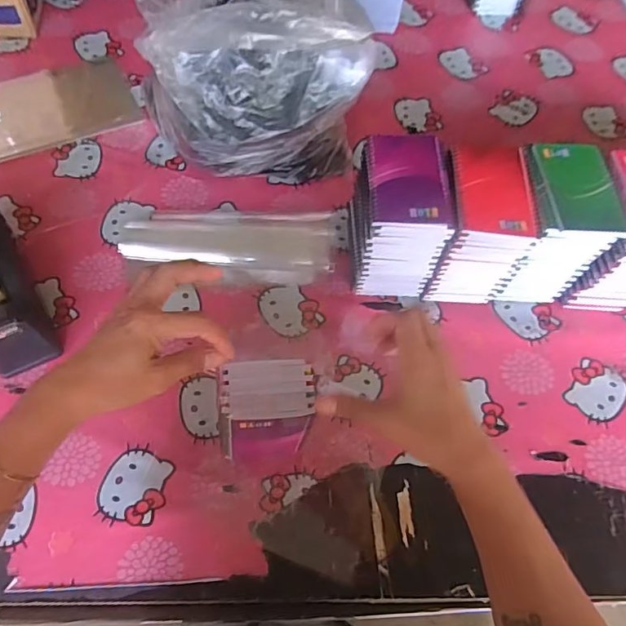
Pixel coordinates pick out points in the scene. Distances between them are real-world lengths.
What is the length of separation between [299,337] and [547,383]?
0.321 metres

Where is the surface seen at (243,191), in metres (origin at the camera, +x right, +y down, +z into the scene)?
(-0.109, -0.178, 0.768)

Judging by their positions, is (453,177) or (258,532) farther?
(453,177)

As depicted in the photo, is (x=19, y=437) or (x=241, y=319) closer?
(x=19, y=437)

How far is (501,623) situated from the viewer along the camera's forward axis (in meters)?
0.368

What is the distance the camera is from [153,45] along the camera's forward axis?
1.981ft

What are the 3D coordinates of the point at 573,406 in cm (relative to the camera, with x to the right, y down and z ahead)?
(32.3, 12.3, 65.1)

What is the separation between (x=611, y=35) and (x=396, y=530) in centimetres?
105.4

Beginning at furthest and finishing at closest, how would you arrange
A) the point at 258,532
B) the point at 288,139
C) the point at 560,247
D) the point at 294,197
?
1. the point at 294,197
2. the point at 288,139
3. the point at 560,247
4. the point at 258,532

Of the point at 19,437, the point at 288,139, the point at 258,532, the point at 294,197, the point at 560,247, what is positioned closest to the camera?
the point at 19,437

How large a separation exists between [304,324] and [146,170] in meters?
0.351

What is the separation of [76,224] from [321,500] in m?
0.509

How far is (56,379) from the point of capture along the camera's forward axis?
0.338 m

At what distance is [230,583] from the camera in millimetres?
483

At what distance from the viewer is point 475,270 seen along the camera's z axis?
25.38 inches

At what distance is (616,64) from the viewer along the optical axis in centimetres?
104.0

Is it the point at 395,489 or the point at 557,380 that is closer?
the point at 395,489

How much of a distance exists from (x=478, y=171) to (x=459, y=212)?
0.065m

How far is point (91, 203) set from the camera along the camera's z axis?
2.360ft

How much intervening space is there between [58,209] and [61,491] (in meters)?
0.411

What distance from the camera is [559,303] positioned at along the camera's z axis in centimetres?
72.5

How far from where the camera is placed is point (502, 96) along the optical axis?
0.958 m

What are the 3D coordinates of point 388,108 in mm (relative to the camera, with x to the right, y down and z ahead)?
(120, -338, 907)
